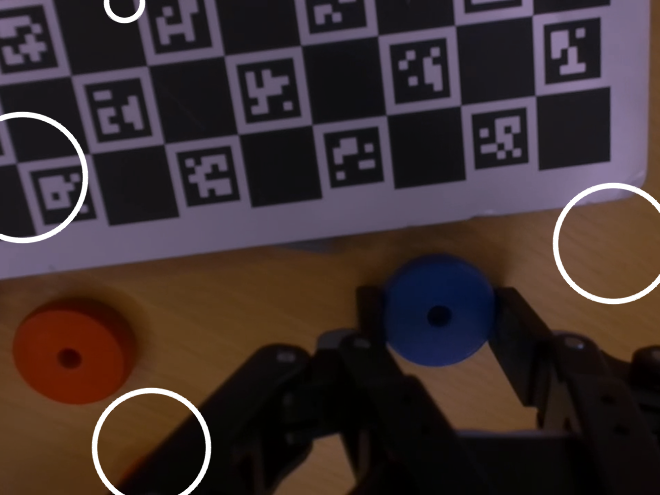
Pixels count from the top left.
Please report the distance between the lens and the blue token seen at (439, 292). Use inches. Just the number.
6.2
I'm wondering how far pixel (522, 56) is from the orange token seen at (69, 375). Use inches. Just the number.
6.6
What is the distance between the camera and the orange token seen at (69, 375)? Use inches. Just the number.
6.6
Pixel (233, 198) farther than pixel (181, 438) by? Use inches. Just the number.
1.9
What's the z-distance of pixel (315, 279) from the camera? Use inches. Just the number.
6.7
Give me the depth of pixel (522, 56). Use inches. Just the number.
5.1
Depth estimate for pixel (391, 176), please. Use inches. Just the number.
5.4
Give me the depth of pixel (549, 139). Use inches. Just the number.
5.3
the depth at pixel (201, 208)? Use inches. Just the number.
5.5
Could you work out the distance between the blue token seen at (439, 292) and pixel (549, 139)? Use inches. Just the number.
2.2
